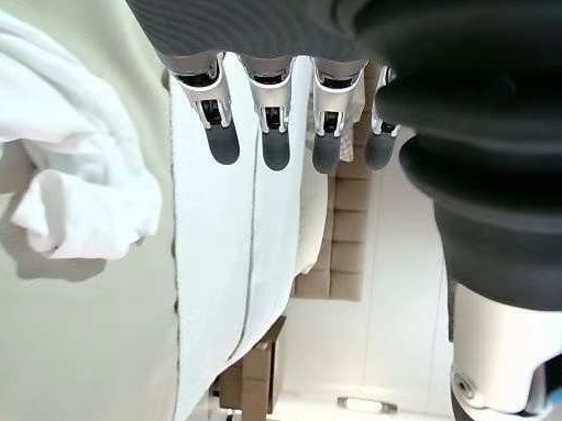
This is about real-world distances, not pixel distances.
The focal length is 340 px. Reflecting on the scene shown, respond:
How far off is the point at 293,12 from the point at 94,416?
435 mm

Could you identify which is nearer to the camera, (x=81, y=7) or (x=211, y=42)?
(x=211, y=42)

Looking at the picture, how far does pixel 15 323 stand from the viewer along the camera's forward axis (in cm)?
27.4

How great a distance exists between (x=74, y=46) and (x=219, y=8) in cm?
32.5

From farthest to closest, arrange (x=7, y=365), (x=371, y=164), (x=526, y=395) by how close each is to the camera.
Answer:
(x=7, y=365) → (x=371, y=164) → (x=526, y=395)

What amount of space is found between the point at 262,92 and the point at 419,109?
92 mm

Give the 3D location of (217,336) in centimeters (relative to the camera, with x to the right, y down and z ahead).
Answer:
(-13.0, 26.4, 69.4)

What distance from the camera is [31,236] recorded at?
0.273 meters

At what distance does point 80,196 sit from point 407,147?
0.287 m

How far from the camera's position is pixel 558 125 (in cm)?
4.1

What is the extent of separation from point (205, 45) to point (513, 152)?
0.226 feet

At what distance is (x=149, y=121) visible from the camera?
1.440ft

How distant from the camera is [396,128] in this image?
0.150 m

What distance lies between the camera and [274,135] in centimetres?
16.1

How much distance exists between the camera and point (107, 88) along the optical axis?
0.986ft

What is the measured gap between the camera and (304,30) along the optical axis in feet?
0.235

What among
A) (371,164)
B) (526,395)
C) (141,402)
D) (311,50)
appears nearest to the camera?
(526,395)

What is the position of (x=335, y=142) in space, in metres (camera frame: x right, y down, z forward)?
(0.027, -0.032, 0.163)

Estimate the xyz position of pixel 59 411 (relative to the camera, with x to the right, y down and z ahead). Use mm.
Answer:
(-205, 188, 313)

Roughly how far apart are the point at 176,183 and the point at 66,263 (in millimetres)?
215

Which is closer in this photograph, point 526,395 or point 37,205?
point 526,395

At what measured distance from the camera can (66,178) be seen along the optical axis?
0.276 metres

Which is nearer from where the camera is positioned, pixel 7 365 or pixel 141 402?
pixel 7 365
